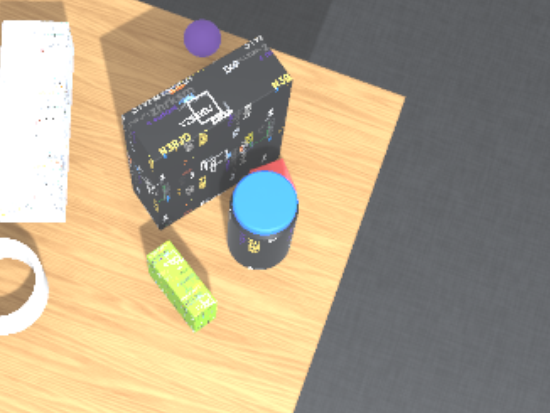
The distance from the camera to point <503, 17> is 2.16 m.
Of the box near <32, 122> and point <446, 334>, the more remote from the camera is point <446, 334>.
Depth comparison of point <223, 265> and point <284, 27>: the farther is point <284, 27>.
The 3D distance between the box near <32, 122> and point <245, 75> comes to 0.26 m.
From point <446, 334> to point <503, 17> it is 0.60 m.
